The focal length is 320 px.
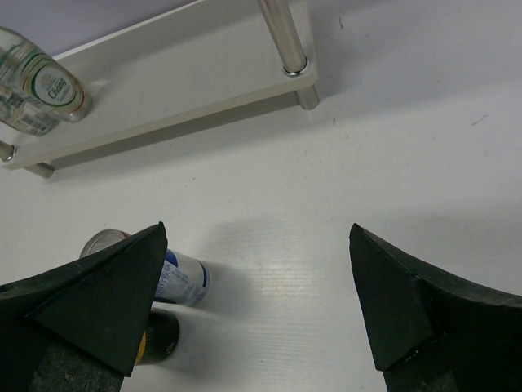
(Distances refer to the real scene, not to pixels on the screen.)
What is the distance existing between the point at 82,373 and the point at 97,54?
1.813 feet

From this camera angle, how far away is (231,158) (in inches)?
16.50

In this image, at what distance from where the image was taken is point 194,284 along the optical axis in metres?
0.334

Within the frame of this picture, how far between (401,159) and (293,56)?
0.512 feet

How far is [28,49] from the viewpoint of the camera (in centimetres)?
37.8

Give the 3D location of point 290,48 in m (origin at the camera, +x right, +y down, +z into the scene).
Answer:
(0.023, -0.146, 0.320)

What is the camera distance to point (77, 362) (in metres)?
0.084

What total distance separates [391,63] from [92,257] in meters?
0.396

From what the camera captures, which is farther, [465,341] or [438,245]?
[438,245]

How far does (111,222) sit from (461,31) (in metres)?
0.510

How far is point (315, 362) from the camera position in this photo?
0.296 m

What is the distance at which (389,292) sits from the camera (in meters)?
0.097

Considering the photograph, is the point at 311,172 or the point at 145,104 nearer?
the point at 311,172

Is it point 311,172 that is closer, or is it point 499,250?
point 499,250

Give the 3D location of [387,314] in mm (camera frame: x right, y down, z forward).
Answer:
(37, 37, 99)

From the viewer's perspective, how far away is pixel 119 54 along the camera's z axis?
48.7 cm

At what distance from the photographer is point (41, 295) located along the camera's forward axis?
0.233ft

